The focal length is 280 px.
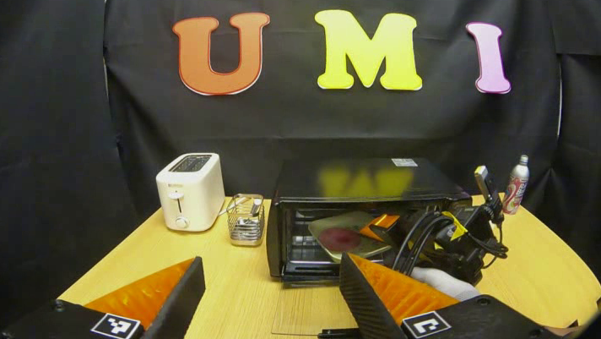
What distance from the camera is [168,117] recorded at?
734mm

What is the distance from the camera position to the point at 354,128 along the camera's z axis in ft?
2.459

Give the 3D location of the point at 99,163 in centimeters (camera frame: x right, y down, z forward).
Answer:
(-60.7, -0.7, 65.2)

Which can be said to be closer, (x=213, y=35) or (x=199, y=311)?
(x=199, y=311)

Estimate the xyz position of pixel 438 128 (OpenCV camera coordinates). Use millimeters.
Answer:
(425, -134, 739)

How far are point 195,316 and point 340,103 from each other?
67.4 cm

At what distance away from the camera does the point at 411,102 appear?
0.727m

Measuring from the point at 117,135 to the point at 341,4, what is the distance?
33.40 inches

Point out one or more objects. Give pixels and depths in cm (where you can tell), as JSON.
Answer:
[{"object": "white toaster", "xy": [190, 191], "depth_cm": 52.1}, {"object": "door", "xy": [342, 336], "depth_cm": 29.7}, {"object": "black oven", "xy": [368, 182], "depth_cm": 42.6}, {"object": "can", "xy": [515, 184]}, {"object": "small wire basket", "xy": [246, 218]}]

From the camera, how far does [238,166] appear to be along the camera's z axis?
0.787 m

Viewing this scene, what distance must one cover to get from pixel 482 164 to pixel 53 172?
4.304ft

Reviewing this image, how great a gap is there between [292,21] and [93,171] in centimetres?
79.1

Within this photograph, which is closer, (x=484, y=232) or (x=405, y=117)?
(x=484, y=232)

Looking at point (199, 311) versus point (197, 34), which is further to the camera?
point (197, 34)

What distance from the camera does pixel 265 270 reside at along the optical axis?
45.8 centimetres

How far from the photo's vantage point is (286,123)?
0.751 m

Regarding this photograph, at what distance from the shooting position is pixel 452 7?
0.638 meters

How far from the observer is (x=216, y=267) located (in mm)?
455
